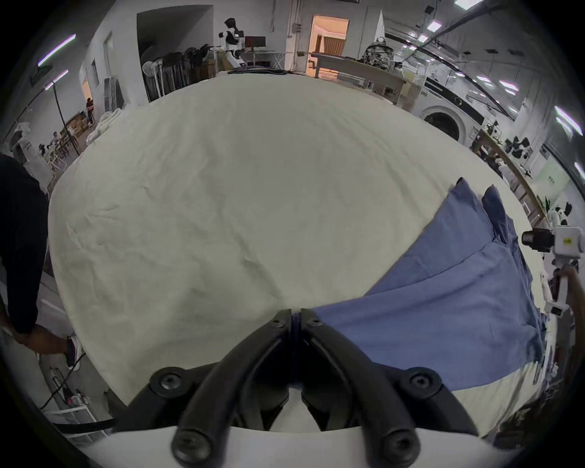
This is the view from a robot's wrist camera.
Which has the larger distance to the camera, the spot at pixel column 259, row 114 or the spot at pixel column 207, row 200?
spot at pixel column 259, row 114
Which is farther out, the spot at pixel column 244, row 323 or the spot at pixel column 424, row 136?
spot at pixel column 424, row 136
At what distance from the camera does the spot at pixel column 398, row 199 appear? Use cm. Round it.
20
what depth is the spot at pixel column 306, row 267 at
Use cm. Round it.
14
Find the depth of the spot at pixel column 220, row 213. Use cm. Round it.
15
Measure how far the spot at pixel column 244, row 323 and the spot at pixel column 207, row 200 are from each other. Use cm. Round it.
12
